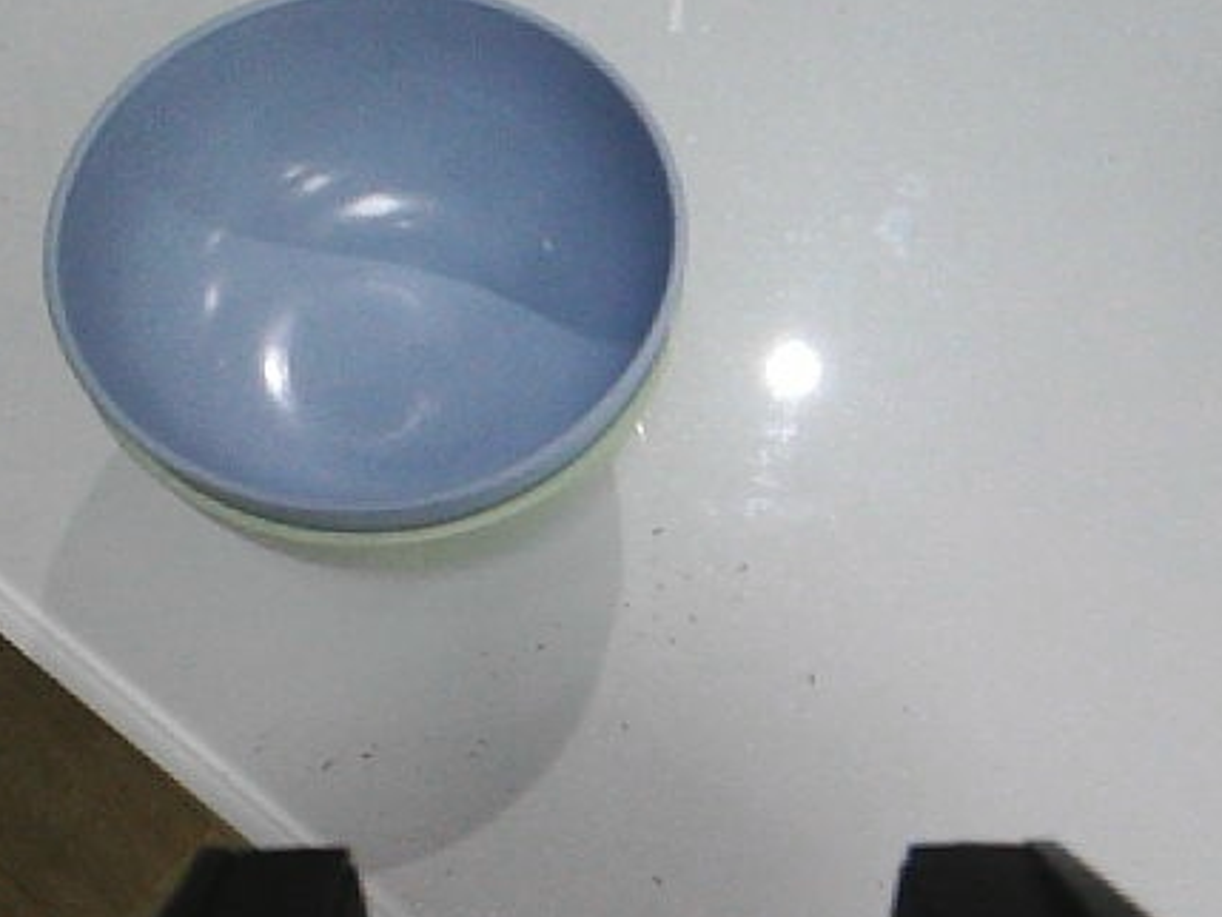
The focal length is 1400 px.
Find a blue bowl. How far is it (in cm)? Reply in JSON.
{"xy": [363, 252], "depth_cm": 35.9}
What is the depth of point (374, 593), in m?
0.340
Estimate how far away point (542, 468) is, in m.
0.280
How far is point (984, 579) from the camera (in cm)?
34.7
